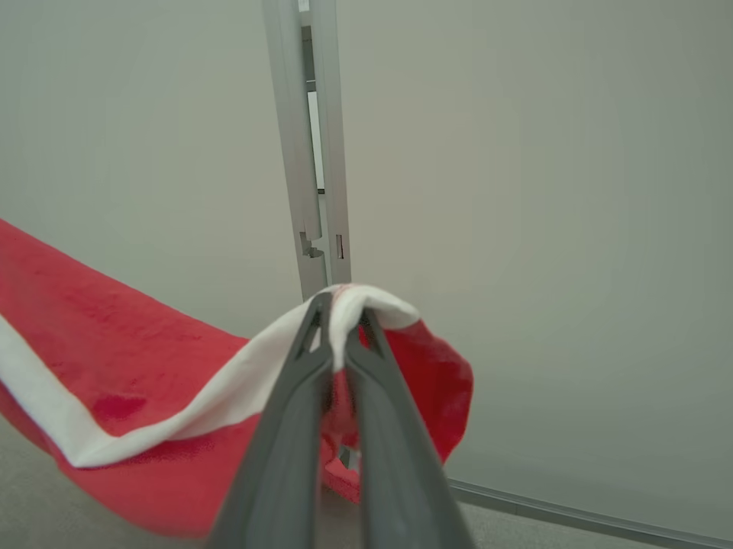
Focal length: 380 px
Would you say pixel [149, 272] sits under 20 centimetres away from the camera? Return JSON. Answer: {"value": false}
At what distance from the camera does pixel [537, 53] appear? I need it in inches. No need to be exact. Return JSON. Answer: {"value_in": 15}
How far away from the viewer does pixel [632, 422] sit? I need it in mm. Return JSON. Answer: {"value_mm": 511}
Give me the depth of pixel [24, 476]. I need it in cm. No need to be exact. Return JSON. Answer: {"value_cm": 32}
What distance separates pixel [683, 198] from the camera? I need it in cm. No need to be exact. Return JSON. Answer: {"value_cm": 40}
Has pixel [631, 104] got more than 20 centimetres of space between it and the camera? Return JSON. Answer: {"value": true}
